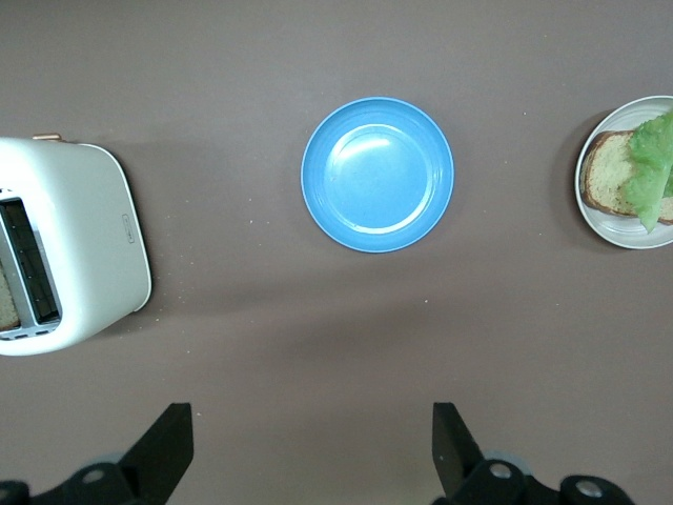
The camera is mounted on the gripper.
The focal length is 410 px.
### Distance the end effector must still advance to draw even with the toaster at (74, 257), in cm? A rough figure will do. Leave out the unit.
25

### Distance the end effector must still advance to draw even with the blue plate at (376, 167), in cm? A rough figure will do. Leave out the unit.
39

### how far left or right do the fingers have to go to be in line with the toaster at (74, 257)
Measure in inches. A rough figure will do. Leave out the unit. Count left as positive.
10

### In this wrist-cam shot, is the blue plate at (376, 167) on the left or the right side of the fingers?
right

